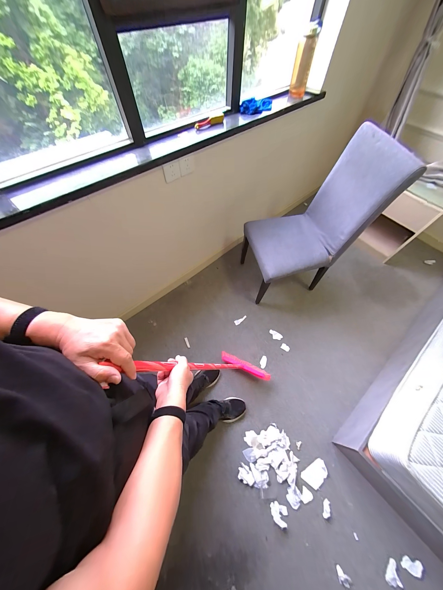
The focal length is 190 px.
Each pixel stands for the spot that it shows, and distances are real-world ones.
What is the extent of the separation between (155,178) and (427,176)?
191.3 cm

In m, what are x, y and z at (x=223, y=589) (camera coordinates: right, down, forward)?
(0.008, 1.294, 0.854)

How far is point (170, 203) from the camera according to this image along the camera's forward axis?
1030 mm

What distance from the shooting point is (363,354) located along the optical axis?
1361 millimetres

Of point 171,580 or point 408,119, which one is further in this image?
point 408,119

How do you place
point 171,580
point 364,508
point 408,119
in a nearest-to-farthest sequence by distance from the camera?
point 171,580 → point 364,508 → point 408,119

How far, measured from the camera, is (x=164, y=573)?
0.834 m

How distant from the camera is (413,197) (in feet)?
4.439

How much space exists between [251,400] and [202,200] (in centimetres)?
124.8

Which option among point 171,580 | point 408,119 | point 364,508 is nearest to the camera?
point 171,580

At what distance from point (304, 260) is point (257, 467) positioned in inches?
46.45

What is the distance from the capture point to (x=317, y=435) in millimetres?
1129

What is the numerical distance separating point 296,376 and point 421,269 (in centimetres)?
156.8

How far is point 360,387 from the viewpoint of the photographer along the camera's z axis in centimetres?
126.4

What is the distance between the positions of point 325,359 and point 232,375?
0.654 meters

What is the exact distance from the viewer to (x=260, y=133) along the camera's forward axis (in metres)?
1.165

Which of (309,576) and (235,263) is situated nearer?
(309,576)

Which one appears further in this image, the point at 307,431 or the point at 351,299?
the point at 351,299

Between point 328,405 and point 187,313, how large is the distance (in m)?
1.115

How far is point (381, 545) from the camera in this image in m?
0.933

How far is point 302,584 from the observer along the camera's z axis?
87.4 cm

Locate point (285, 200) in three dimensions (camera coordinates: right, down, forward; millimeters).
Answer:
(626, -928, 1909)

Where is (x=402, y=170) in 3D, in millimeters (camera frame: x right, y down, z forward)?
(771, -532, 830)
